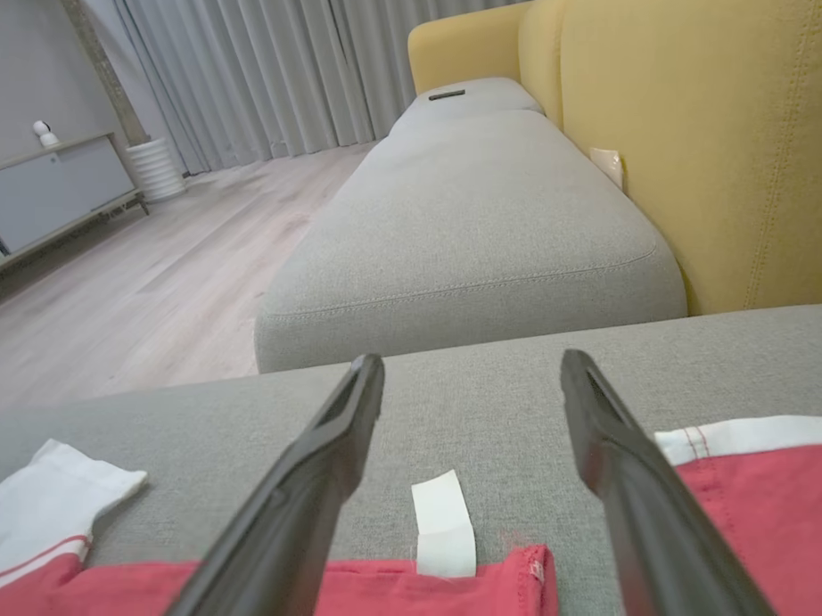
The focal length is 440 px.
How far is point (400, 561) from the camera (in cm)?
19.6
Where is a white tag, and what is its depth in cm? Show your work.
Location: (444, 517)
Endpoints: (418, 526), (471, 523)
Apparent size = √((471 - 418)² + (526 - 523)²) = 53 px
Real size ≈ 2.6 cm
Depth = focal length × real size / apparent size = 440 × 2.6 / 53 = 21.6 cm
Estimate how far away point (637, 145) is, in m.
0.69
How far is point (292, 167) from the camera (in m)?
3.15
